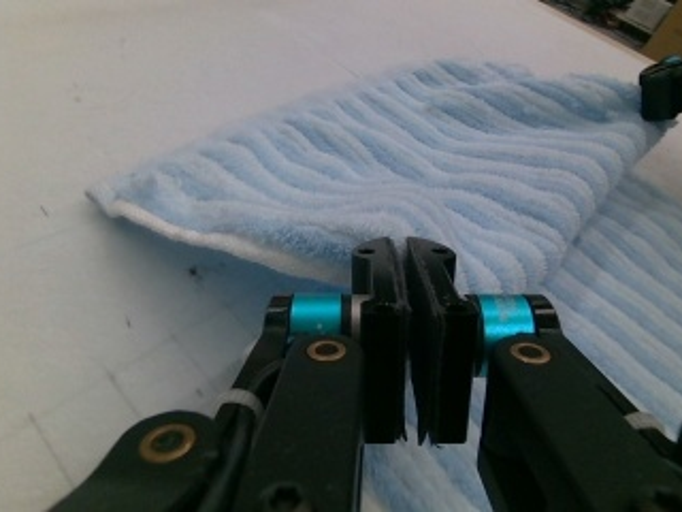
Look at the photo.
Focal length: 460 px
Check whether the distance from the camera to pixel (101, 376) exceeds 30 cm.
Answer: no
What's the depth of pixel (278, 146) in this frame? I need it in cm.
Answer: 20.8
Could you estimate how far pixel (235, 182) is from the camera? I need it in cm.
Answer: 18.4
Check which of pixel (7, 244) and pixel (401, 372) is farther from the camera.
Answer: pixel (7, 244)
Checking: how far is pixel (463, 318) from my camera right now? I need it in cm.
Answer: 7.7
